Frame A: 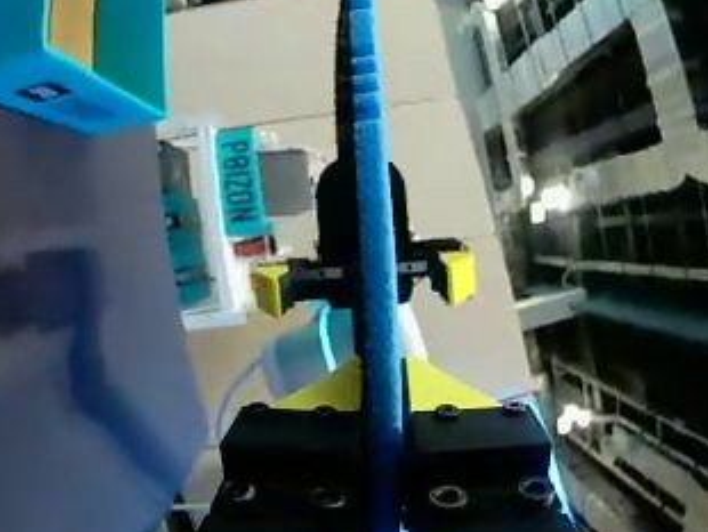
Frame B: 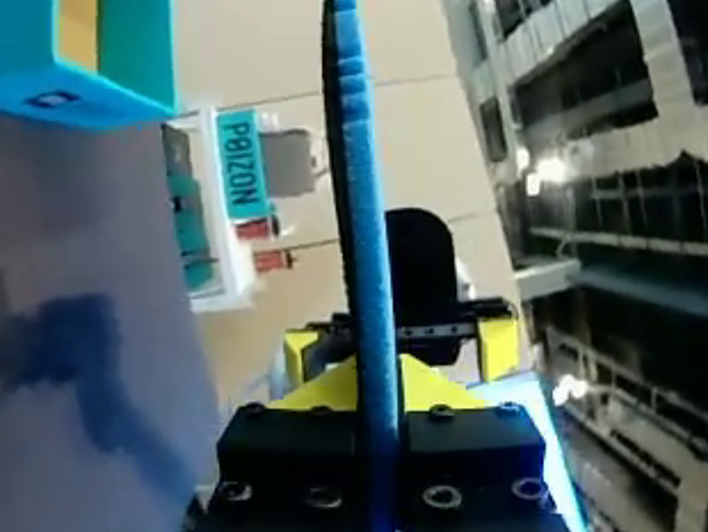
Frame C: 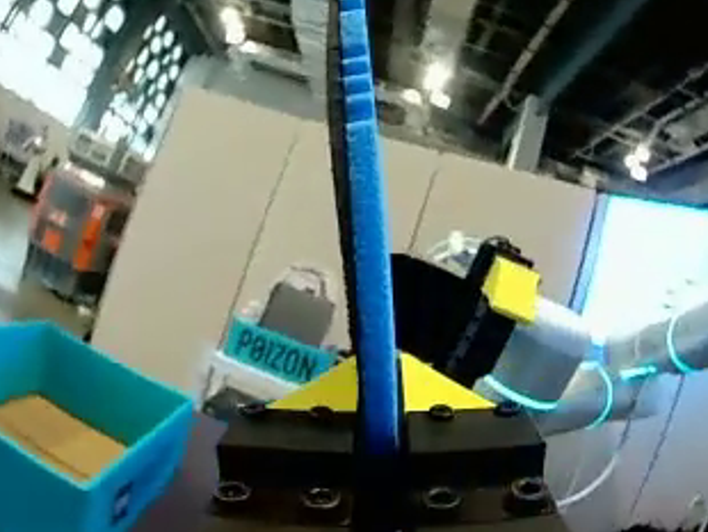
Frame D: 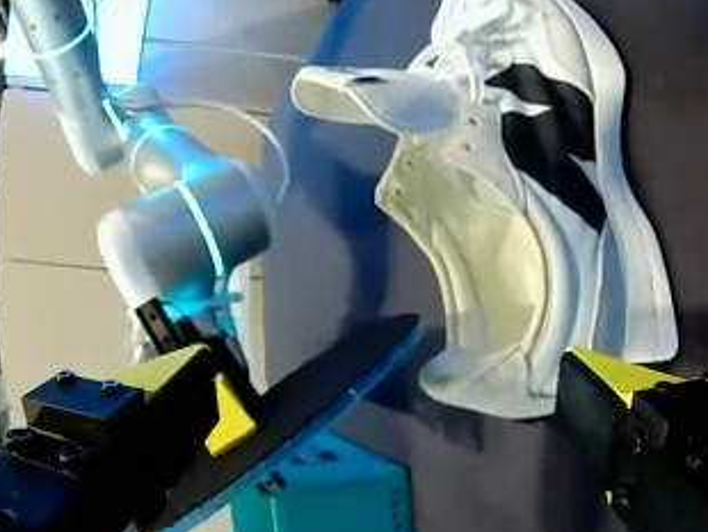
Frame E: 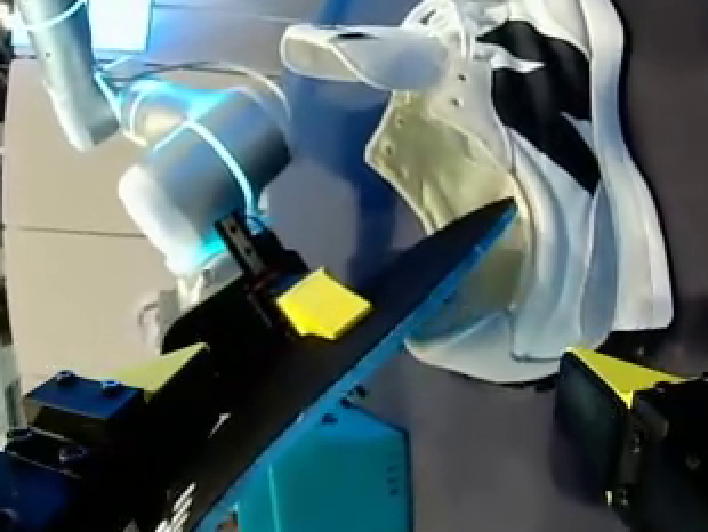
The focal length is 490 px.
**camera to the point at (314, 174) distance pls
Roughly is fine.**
Roughly 77 cm from the viewpoint.

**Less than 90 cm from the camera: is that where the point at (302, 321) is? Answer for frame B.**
No

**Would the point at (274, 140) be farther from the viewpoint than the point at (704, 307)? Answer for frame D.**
Yes

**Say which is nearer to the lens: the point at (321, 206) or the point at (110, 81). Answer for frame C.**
It looks like the point at (321, 206) is nearer.

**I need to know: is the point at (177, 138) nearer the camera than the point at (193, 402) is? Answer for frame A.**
No

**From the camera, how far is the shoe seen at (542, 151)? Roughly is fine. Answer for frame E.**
Its depth is about 19 cm.

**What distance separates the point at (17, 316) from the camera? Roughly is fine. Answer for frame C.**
Somewhere near 307 cm.

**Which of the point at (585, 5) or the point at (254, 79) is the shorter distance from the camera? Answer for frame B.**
The point at (254, 79) is closest.

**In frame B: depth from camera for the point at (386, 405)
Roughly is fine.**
Depth: 9 cm.

